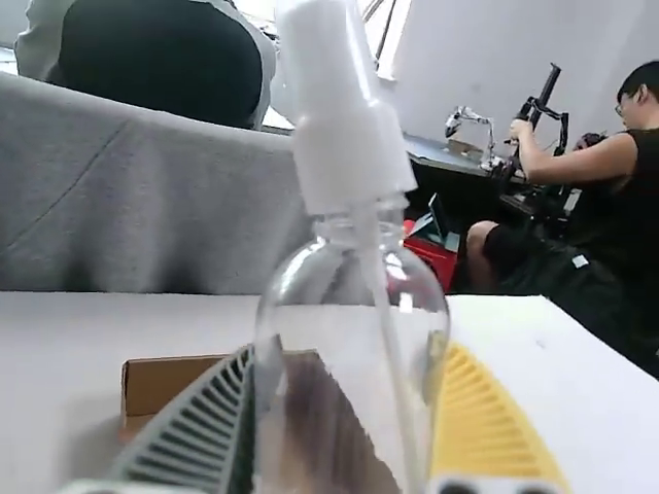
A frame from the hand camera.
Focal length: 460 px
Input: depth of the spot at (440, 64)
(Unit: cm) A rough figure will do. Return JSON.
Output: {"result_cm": 244}
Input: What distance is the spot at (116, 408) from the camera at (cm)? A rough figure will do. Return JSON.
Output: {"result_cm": 37}
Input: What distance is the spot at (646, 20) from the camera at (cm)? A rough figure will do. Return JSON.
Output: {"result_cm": 246}
